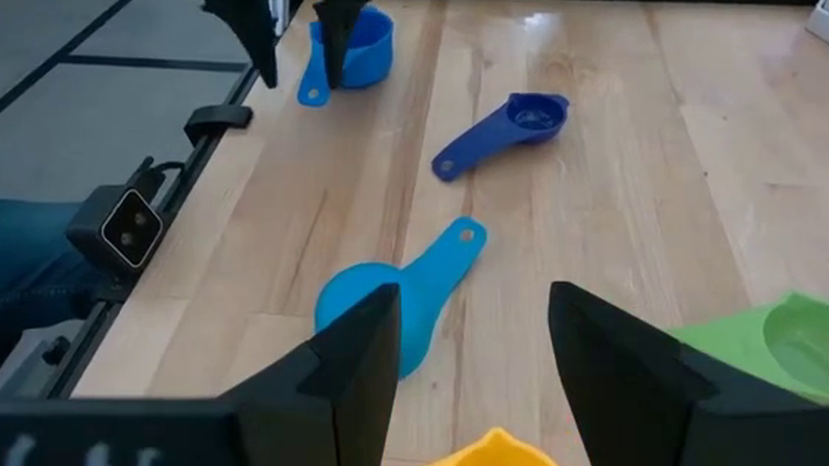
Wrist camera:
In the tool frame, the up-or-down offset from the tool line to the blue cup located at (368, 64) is 3.6 cm up.
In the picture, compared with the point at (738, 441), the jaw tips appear higher.
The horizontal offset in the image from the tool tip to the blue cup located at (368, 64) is 6.6 cm to the left.
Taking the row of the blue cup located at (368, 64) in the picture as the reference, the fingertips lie below it.
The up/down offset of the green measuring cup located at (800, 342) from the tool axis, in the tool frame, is 10.5 cm down.
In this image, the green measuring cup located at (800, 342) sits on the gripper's right.
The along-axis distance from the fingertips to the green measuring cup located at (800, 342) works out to 13.4 cm.
